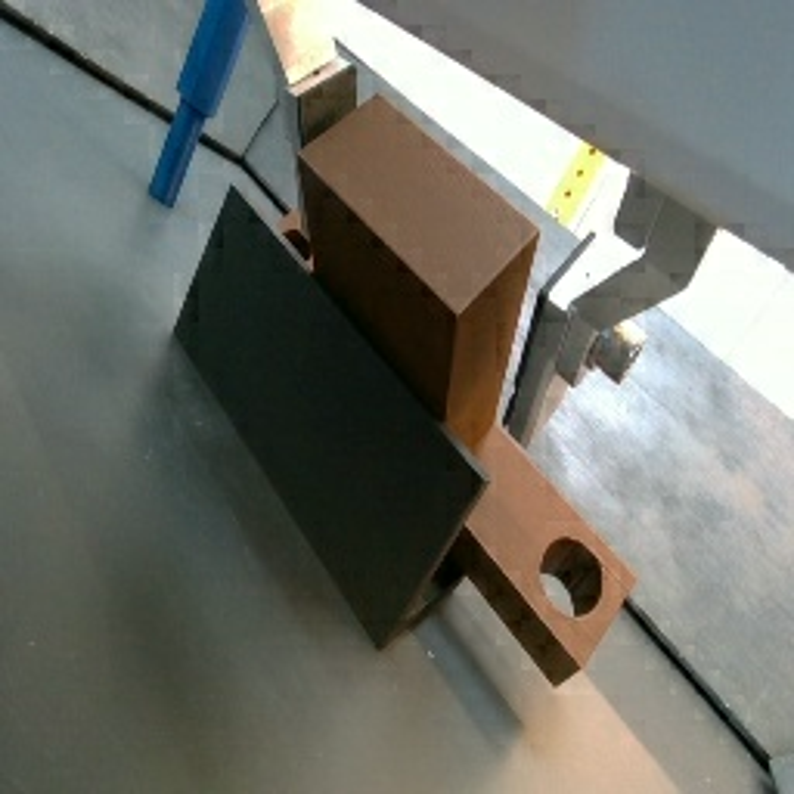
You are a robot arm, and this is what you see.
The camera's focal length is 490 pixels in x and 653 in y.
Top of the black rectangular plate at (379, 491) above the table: 0.05 m
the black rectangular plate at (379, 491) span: 0.12 m
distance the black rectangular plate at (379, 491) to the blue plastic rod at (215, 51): 0.21 m
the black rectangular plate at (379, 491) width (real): 0.05 m
